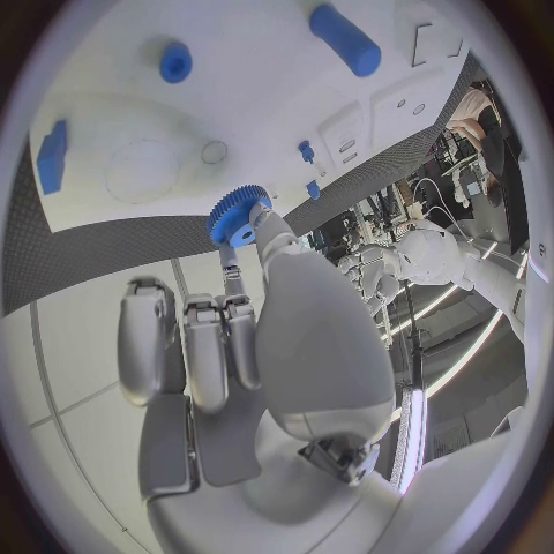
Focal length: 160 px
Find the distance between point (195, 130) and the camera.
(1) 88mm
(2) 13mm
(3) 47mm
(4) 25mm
1
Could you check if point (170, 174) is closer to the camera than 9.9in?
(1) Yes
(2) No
1
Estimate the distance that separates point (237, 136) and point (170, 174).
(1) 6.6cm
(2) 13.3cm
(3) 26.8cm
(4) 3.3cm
1
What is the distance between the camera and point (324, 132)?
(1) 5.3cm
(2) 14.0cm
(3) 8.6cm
2
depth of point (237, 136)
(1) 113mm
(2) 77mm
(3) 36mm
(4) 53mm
1
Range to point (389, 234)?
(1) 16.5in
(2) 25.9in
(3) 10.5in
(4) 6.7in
2
